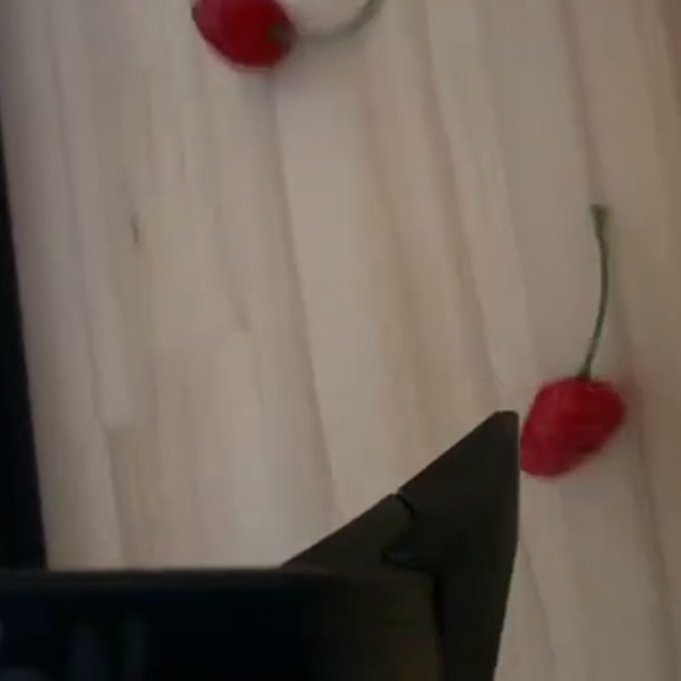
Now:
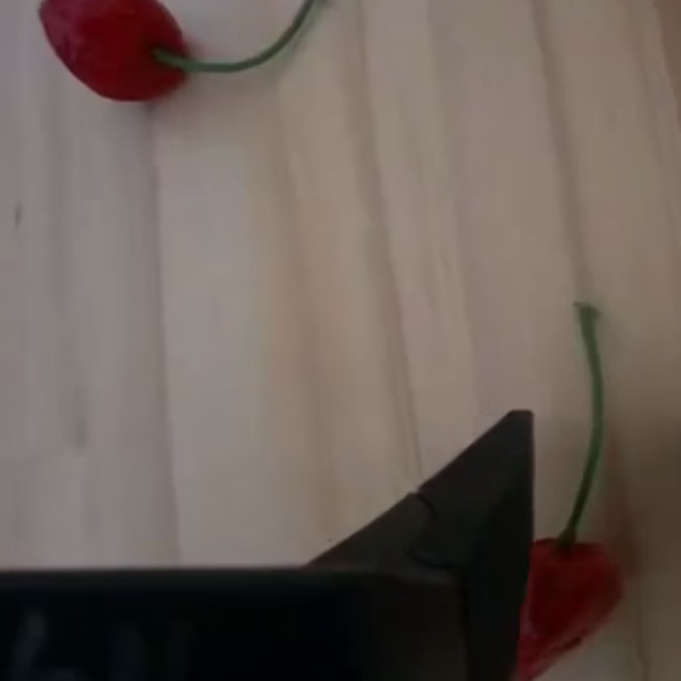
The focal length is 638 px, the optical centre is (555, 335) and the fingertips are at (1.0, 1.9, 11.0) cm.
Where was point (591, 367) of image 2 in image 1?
[602, 259]
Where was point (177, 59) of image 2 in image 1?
[288, 35]
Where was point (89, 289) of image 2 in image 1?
[239, 215]
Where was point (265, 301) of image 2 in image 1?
[366, 220]
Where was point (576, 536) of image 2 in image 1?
[590, 372]
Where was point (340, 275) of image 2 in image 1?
[419, 199]
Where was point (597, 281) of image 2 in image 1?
[607, 187]
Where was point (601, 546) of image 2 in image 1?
[611, 382]
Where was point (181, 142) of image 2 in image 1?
[293, 97]
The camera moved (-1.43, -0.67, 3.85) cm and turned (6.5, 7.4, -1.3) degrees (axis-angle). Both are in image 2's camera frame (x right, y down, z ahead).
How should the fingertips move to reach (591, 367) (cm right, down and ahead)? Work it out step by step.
Same point in image 1: (602, 259)
Lens distortion: small
With the camera's turn undone = (602, 259) rotated by (-6.5, -7.4, 1.3) degrees = (520, 332)
Shift in x = 520 − 591 = -71 px
Pixels from centre = 520 − 555 = -35 px
Depth = (focal length × move right − pixels from centre × move ahead) / shift = (638 × (-1.43) − (-35) × 3.85) / (-71) = (-912.34 − (-134.75)) / (-71) = -777.59 / (-71) = 11.0 cm
Right of the camera = (x − centre x) × depth / focal length = (591 − 555) × 11.0 / 638 = 0.6 cm
Down from the camera = (y − centre y) × depth / focal length = (367 − 335) × 11.0 / 638 = 0.6 cm
From the fingertips = (right, down, depth) − fingertips = (0.6, 0.6, 11.0) − (1.0, 1.9, 11.0) = (-0.4, -1.3, 0.0) cm
Would the fingertips close on that exact spot? maybe
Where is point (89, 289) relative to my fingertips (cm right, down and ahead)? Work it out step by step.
Same point in image 1: (239, 215)
Lens distortion: small
With the camera's turn undone = (239, 215) rotated by (-6.5, -7.4, 1.3) degrees = (137, 274)
Shift in x = 137 − 89 = 48 px
Pixels from centre = 137 − 555 = -418 px
Depth = (focal length × move right − pixels from centre × move ahead) / shift = (638 × (-1.43) − (-418) × 3.85) / 48 = (-912.34 − (-1609.3)) / 48 = 696.96 / 48 = 14.5 cm
Right of the camera ≈ -10.8 cm
Down from the camera ≈ -1.1 cm
From the fingertips = (right, down, depth) − fingertips = (-10.8, -1.1, 14.5) − (1.0, 1.9, 11.0) = (-11.8, -3.0, 3.5) cm
Would the fingertips close on that exact spot? no
